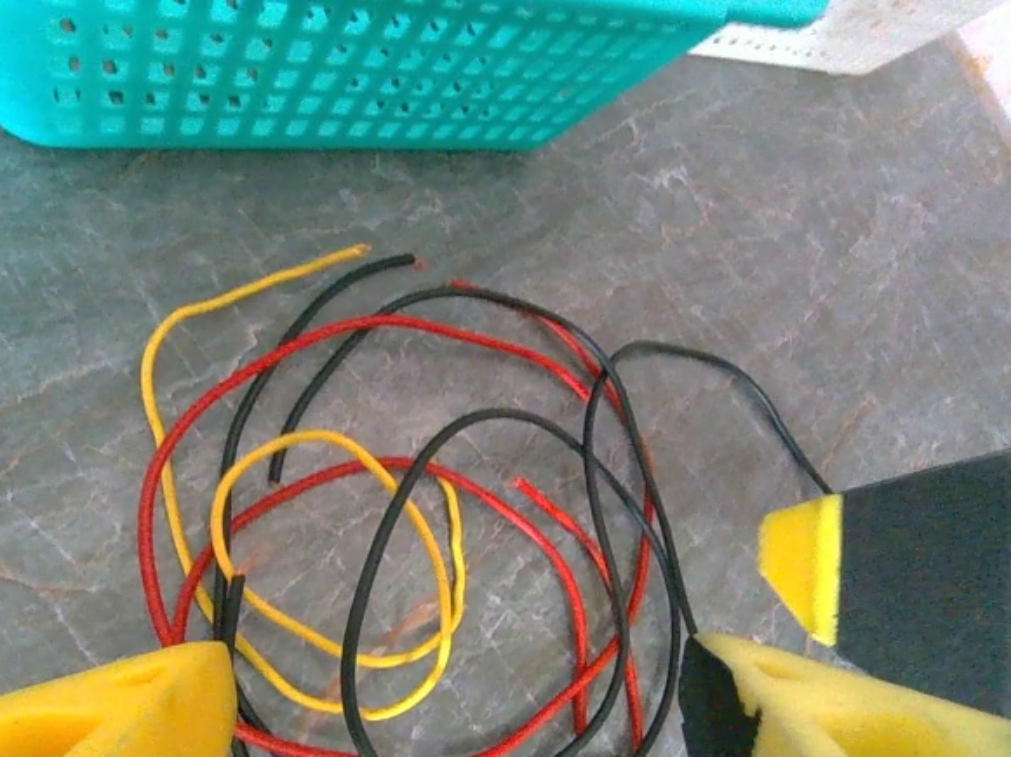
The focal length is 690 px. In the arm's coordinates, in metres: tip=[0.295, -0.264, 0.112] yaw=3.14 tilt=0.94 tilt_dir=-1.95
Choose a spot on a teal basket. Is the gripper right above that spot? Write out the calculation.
Teal basket: pixel (73, 73)
Spot straight below the gripper: (292, 689)
Offset right in the picture ≈ -0.073 m
Offset up in the picture ≈ 0.134 m
Picture right, in the arm's axes = (cos(yaw), sin(yaw)) = (cos(3.14), sin(3.14)) = (-1.000, 0.002)
Picture up, in the arm's axes = (-sin(yaw), cos(yaw)) = (-0.002, -1.000)
Move = offset right * picture right + offset up * picture up = -0.073 * (-1.000, 0.002) + 0.134 * (-0.002, -1.000) = (0.073, -0.134) m
Goal = tip + move = (0.295, -0.264) + (0.073, -0.134) = (0.368, -0.398) m
Length of the move = sqrt(0.073^2 + (-0.134)^2) = 0.153 m
Lined up (within 0.02 m)? 0.153 >= 0.02, so no
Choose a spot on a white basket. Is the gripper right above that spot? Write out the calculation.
White basket: pixel (858, 35)
Spot straight below the gripper: (292, 689)
Offset right in the picture ≈ 0.254 m
Offset up in the picture ≈ 0.310 m
Picture right, in the arm's axes = (cos(yaw), sin(yaw)) = (cos(3.14), sin(3.14)) = (-1.000, 0.002)
Picture up, in the arm's axes = (-sin(yaw), cos(yaw)) = (-0.002, -1.000)
Move = offset right * picture right + offset up * picture up = 0.254 * (-1.000, 0.002) + 0.310 * (-0.002, -1.000) = (-0.255, -0.309) m
Goal = tip + move = (0.295, -0.264) + (-0.255, -0.309) = (0.040, -0.573) m
Length of the move = sqrt((-0.255)^2 + (-0.309)^2) = 0.401 m
Lined up (within 0.02 m)? 0.401 >= 0.02, so no
